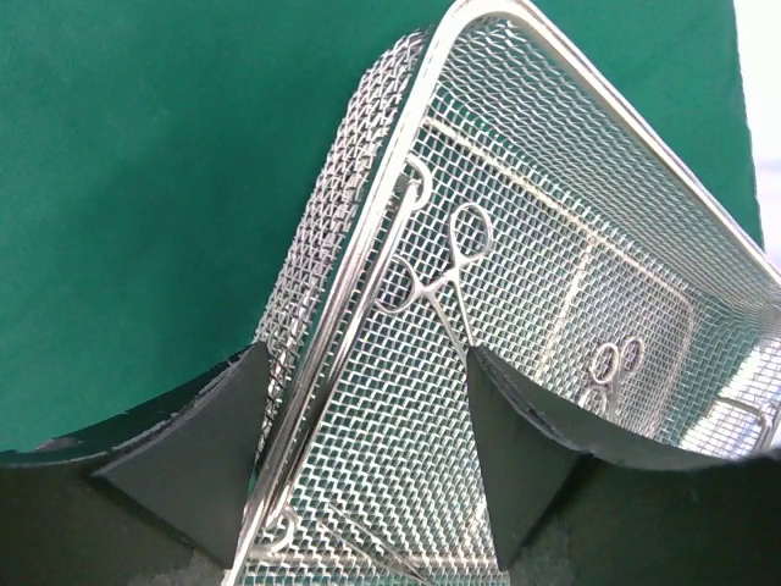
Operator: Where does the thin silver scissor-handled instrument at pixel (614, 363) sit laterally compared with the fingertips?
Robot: Right 15.2 centimetres
